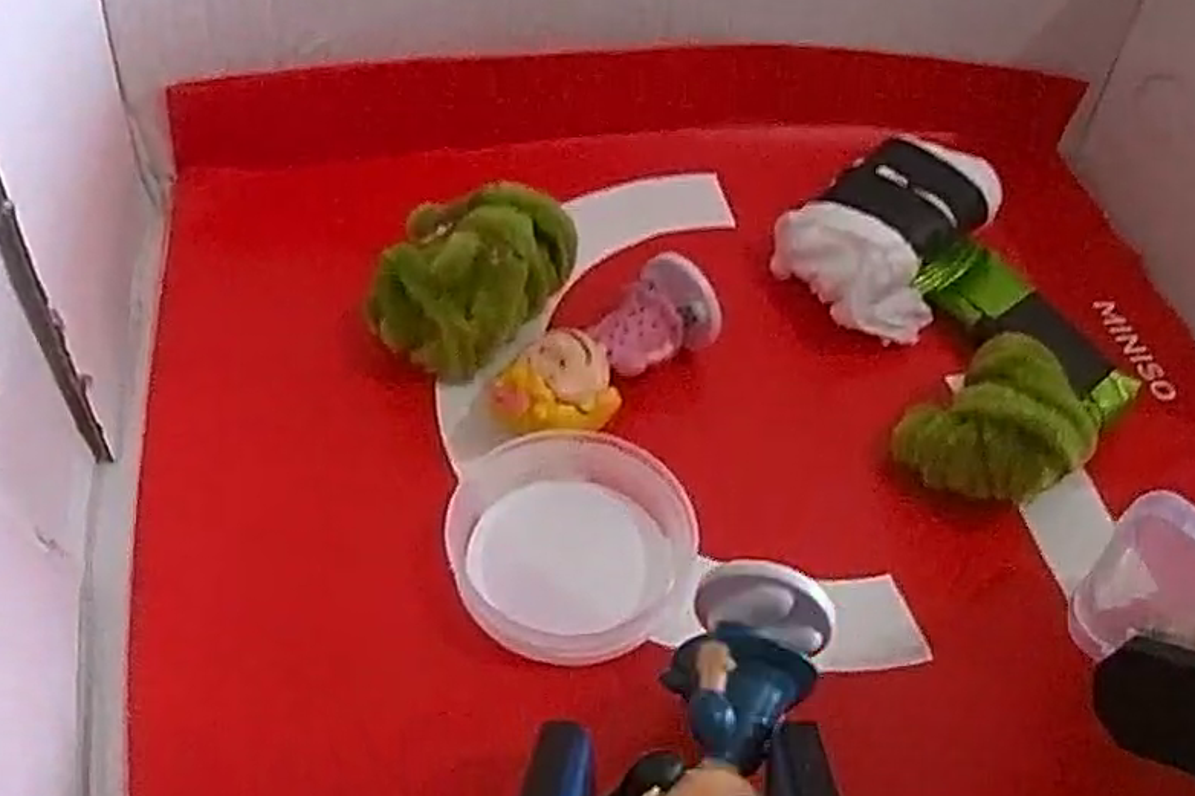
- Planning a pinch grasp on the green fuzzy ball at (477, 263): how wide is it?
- About 41 millimeters across.
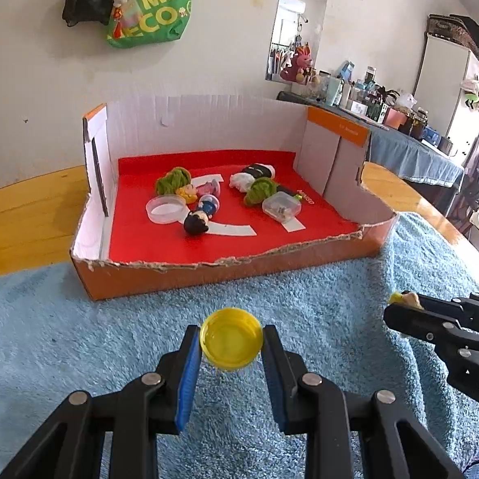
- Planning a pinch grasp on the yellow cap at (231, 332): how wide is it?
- About 29 millimeters across.
